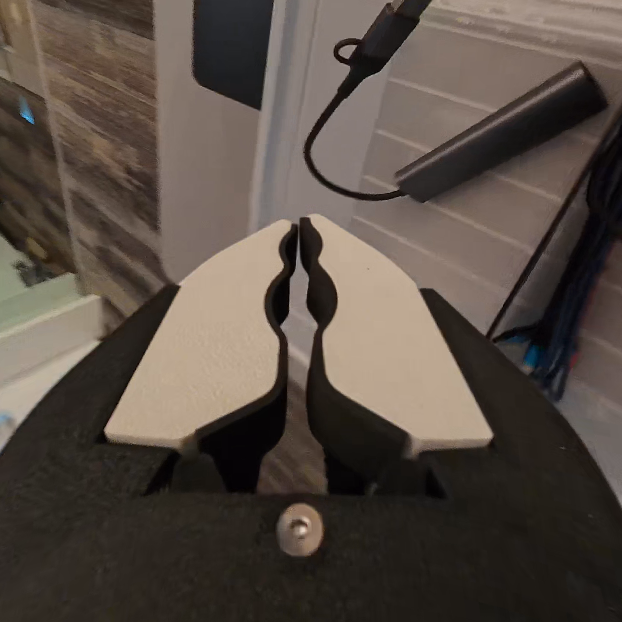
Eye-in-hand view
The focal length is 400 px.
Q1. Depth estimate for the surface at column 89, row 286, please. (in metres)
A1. 3.04 m

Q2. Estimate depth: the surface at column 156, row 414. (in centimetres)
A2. 7 cm

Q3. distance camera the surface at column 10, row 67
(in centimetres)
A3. 230 cm

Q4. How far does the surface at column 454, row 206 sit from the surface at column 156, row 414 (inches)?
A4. 9 in

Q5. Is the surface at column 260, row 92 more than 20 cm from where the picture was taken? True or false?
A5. true

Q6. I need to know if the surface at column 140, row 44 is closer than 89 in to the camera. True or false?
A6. true

